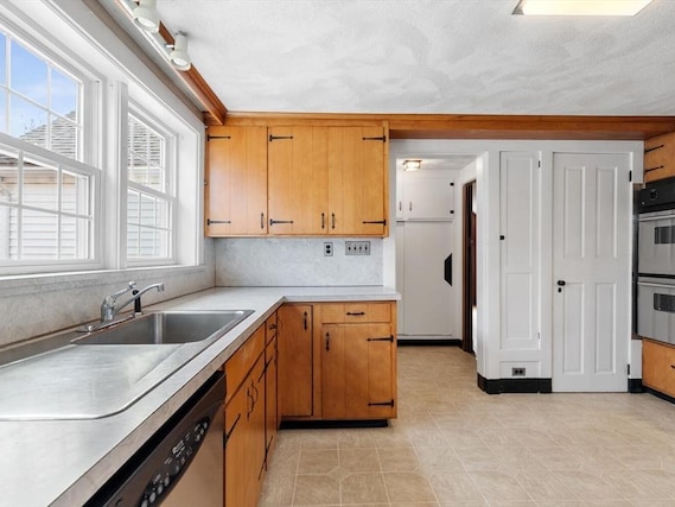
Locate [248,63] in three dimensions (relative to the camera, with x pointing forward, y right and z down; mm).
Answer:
(2134, -518, -1105)

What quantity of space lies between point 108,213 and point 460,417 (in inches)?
104

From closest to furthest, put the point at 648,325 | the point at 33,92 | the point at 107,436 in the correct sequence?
the point at 107,436 < the point at 33,92 < the point at 648,325

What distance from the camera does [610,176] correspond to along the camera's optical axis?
3.21m

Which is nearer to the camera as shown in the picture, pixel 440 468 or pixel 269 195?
pixel 440 468

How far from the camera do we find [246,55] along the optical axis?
205 cm

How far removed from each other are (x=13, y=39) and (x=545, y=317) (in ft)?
12.4

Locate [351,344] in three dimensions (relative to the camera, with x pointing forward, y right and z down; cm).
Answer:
(249, 10, 62)

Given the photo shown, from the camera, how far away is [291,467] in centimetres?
207

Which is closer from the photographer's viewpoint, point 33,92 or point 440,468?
point 33,92

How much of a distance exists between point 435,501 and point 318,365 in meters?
1.03

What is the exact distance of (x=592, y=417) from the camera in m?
2.71

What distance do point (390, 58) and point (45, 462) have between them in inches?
87.0

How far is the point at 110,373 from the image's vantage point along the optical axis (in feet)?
3.12

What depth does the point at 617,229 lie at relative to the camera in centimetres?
319

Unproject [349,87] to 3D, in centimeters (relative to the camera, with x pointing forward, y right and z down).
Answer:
(242, 8, -110)

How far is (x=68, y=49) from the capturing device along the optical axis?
1.59 m

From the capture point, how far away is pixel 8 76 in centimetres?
137

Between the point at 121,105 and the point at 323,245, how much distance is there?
1764 millimetres

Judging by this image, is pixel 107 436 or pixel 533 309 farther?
pixel 533 309

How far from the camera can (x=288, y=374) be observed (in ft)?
8.10

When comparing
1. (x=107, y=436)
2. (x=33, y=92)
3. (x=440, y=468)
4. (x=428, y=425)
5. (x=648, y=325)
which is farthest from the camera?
(x=648, y=325)

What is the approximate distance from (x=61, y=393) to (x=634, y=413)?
3578mm
